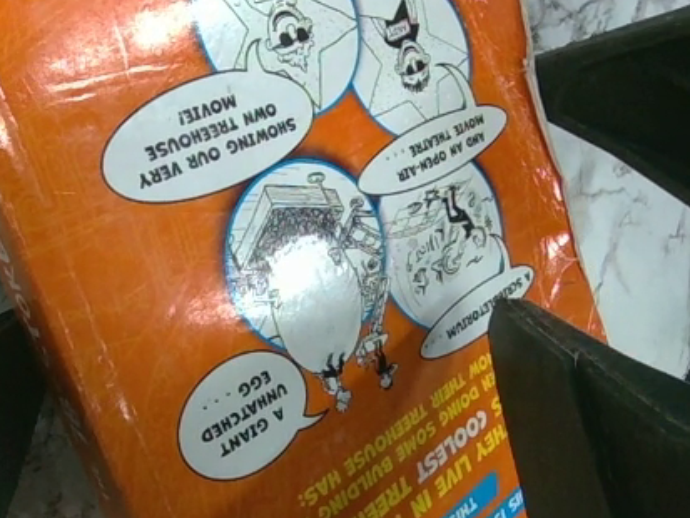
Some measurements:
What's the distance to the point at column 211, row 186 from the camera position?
12.8 cm

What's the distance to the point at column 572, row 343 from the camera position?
11.7 cm

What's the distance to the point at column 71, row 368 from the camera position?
11.3 cm

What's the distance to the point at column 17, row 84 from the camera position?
10.7 cm

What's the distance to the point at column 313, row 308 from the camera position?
14.1 cm

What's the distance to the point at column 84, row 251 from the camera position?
11.3 cm

